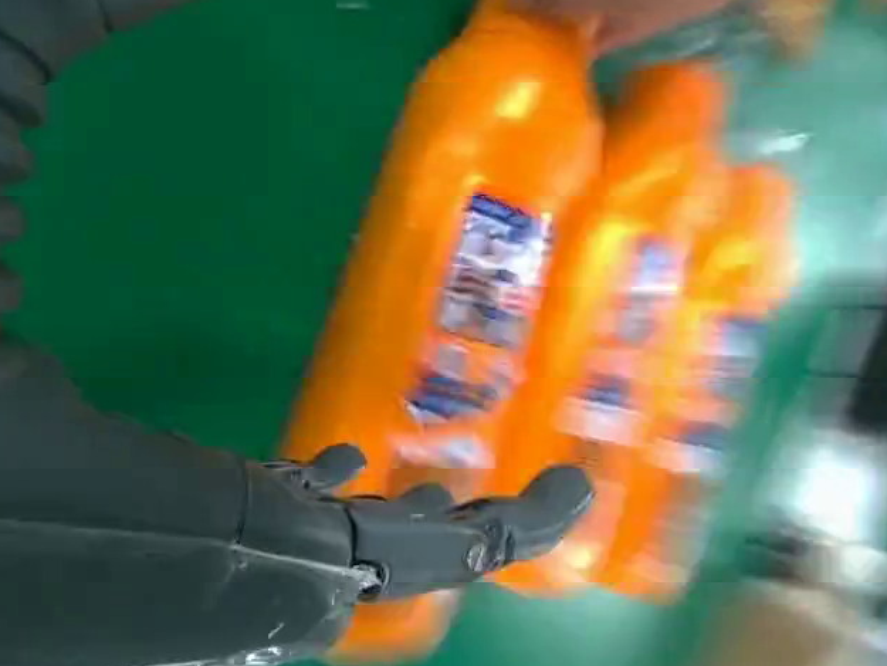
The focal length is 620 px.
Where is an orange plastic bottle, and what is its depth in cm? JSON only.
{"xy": [636, 215], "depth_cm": 27.8}
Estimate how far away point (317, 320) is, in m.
0.261
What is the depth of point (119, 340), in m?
0.214
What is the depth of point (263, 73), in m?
0.218
